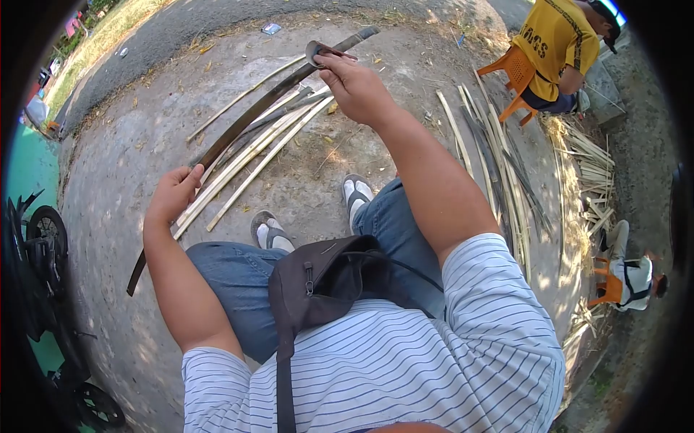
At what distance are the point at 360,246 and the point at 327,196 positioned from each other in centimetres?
43.1

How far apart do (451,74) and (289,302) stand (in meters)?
1.240

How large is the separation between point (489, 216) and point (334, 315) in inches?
10.31

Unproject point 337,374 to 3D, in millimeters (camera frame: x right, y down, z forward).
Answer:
(-13, 182, 215)

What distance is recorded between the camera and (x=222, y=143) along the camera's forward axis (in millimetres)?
295

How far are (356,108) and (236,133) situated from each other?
0.626 feet

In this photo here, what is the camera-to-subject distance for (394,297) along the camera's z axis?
0.353m

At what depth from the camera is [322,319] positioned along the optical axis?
291 millimetres

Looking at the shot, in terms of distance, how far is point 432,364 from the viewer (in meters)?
0.180

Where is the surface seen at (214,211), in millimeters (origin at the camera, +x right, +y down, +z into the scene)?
(-465, -32, 672)

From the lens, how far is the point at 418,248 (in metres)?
0.354

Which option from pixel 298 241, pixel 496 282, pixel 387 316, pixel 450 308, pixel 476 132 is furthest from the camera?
pixel 476 132

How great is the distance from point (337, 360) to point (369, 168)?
665 mm

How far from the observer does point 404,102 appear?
832 millimetres

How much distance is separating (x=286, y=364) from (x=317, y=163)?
0.666 metres

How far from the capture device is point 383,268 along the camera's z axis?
13.98 inches

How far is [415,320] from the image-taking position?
25.9cm

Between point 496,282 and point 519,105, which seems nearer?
point 496,282

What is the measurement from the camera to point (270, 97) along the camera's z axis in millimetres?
305

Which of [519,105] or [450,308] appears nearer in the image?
[450,308]

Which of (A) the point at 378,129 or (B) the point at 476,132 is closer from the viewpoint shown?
(A) the point at 378,129

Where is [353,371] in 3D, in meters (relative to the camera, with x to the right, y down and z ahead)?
(0.006, 0.174, 0.214)

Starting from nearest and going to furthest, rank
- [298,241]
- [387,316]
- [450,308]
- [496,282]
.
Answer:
[496,282] → [450,308] → [387,316] → [298,241]
